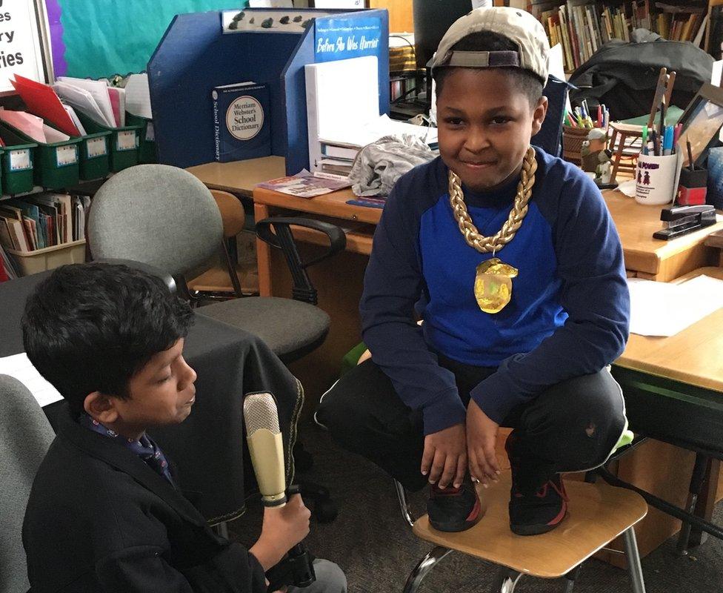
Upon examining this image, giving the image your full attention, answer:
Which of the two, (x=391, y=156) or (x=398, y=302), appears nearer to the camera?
(x=398, y=302)

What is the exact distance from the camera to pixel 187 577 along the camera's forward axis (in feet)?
3.63

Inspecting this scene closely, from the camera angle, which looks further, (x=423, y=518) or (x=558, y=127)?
(x=558, y=127)

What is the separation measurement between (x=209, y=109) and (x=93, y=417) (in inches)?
89.4

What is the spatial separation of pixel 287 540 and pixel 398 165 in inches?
53.7

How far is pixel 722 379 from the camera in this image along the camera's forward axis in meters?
1.36

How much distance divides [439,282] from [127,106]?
2259mm

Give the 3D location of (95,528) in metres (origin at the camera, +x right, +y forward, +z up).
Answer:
(-0.31, 1.01, -0.27)

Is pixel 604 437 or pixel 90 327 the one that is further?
pixel 604 437

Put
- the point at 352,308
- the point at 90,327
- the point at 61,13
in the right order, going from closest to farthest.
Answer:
the point at 90,327, the point at 352,308, the point at 61,13

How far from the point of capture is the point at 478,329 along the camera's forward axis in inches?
56.6

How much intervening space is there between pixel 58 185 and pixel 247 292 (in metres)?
0.78

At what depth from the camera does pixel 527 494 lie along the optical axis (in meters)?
1.31

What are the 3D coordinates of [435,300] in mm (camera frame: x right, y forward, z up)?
(125, 1471, -7)

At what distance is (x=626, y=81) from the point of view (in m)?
3.16

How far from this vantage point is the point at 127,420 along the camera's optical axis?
112 centimetres

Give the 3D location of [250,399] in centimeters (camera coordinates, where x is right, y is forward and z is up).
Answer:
(-14, 107, -13)

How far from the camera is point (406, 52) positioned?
12.0 ft

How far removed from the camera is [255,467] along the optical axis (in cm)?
107

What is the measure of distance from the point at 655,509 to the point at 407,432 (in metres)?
0.94

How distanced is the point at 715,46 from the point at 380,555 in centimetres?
298

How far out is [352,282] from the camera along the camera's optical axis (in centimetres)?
278

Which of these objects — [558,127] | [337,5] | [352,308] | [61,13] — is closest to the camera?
[558,127]
